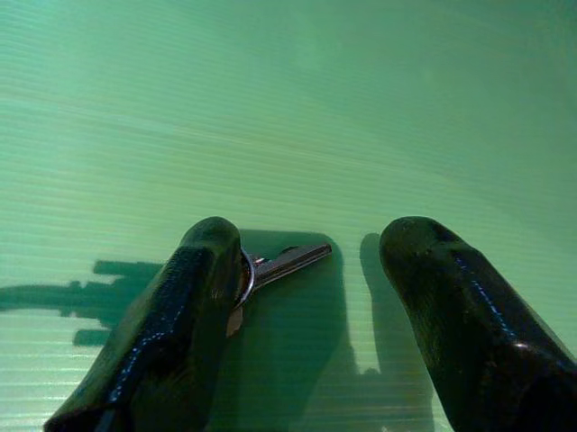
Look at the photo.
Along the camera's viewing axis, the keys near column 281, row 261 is 10.3 cm out.
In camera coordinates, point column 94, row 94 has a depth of 13.6 cm.
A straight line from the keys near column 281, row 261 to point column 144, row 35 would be 12.1 cm long.
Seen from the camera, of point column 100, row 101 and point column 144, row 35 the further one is point column 144, row 35.
